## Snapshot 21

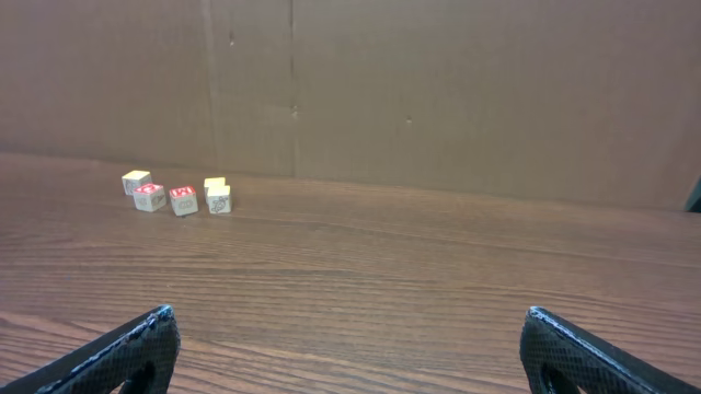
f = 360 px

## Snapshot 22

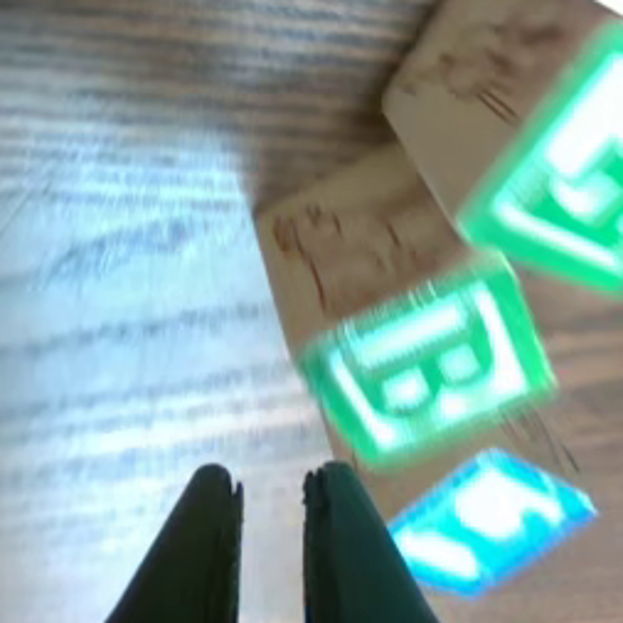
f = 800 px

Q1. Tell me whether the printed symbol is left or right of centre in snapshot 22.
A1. right

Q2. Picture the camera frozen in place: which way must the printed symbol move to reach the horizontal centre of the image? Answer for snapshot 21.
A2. right

